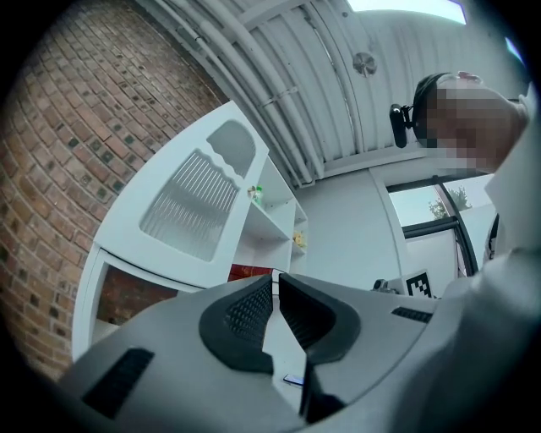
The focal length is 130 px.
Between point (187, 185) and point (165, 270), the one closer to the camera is point (165, 270).
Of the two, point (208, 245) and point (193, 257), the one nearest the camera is point (193, 257).
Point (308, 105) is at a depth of 1120 millimetres.
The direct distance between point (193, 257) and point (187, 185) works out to 168 millimetres.
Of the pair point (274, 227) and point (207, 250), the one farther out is point (274, 227).
